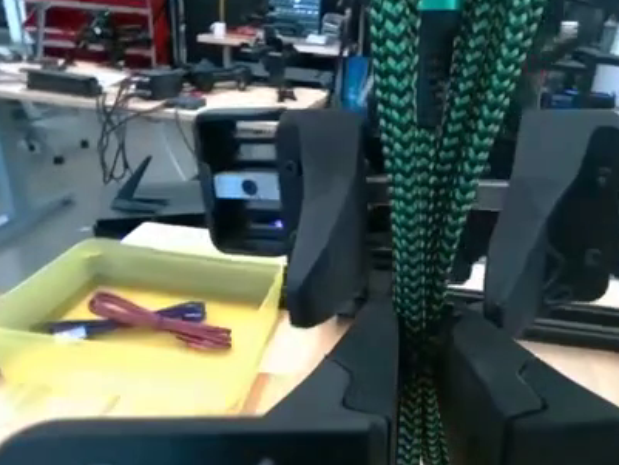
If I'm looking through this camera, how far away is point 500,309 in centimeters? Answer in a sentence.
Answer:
That's 9.0 cm.
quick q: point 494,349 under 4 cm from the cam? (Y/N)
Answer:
N
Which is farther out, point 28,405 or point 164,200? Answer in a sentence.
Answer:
Point 164,200 is further away.
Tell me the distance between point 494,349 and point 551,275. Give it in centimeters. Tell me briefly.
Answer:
Looks like 7.7 cm.
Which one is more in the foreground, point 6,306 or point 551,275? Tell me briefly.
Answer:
Going with point 551,275.
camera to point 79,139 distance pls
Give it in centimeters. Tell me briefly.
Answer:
Somewhere near 395.3 cm.
